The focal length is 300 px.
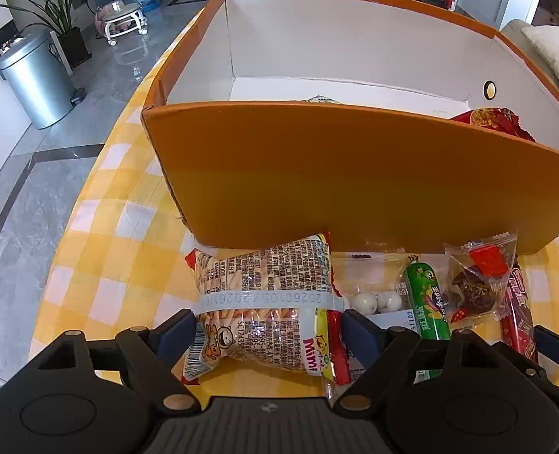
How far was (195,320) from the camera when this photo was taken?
0.435ft

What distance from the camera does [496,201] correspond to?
13.8cm

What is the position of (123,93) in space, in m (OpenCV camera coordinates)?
(-0.610, -0.538, 0.995)

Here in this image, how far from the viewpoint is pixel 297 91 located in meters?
0.29

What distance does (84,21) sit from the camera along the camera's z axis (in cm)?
136.7

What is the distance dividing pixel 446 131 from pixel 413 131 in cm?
1.5

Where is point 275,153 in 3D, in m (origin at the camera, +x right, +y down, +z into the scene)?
(-0.002, -0.030, 0.122)

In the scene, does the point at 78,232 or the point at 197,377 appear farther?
the point at 78,232

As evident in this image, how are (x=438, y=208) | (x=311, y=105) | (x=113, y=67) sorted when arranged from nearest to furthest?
(x=311, y=105)
(x=438, y=208)
(x=113, y=67)

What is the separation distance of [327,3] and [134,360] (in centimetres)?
30.2

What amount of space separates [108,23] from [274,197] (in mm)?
1840

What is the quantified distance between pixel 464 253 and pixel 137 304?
0.693ft

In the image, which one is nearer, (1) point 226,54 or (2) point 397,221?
(2) point 397,221

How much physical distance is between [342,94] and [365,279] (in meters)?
0.20

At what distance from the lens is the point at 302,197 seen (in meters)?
0.15

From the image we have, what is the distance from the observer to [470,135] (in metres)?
0.10

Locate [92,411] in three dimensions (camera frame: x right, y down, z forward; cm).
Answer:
(-4.0, 3.9, 4.6)

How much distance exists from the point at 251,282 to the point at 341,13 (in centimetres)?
25.9

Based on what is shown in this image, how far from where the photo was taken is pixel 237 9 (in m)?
0.23

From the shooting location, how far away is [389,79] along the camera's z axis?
293mm

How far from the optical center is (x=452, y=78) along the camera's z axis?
0.903 feet

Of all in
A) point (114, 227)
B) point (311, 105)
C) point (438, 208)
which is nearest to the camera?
point (311, 105)

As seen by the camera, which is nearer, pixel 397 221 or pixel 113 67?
pixel 397 221
